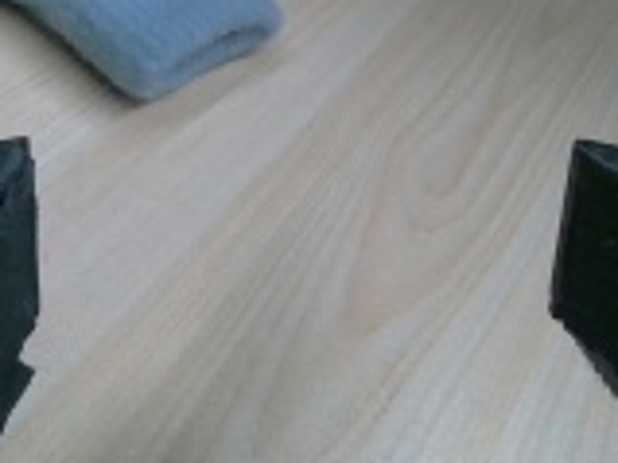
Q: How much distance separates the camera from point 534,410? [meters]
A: about 0.186 meters
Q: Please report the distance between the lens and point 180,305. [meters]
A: about 0.163 meters
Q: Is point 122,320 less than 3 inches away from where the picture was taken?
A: no
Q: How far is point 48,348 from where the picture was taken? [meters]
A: about 0.146 meters
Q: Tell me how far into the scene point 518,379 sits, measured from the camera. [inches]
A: about 7.5 inches
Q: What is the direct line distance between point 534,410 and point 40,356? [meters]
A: about 0.103 meters
